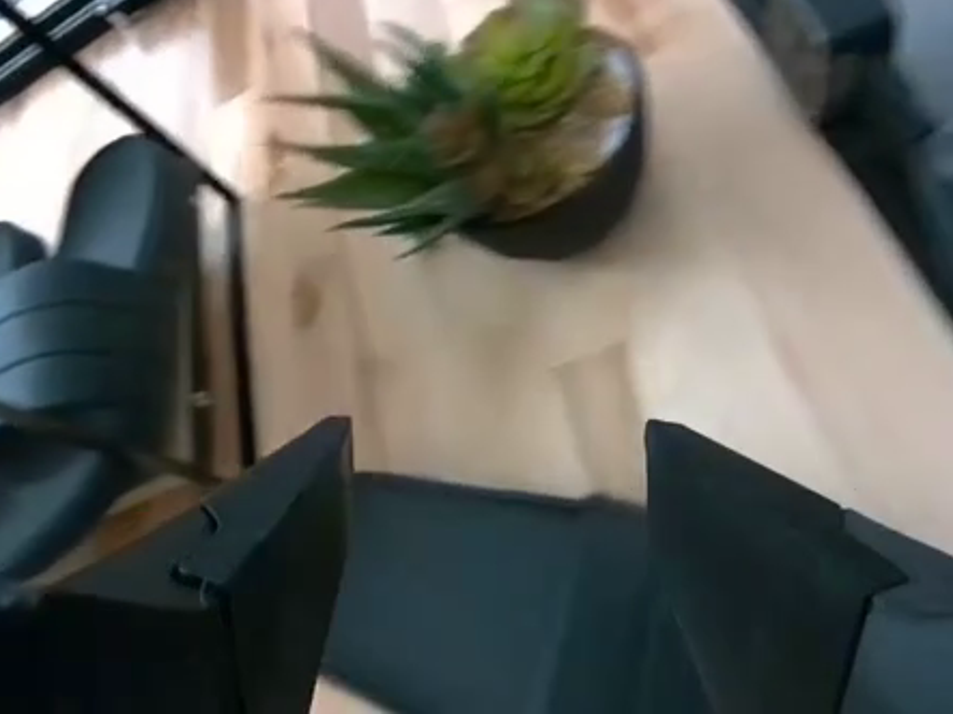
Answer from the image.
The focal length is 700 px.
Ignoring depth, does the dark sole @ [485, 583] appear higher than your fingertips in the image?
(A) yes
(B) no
B
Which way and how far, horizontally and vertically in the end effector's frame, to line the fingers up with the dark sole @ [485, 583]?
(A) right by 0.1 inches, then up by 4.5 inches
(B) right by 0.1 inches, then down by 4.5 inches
B
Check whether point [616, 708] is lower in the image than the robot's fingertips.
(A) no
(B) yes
B
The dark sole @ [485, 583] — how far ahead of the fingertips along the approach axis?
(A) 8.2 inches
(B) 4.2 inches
B
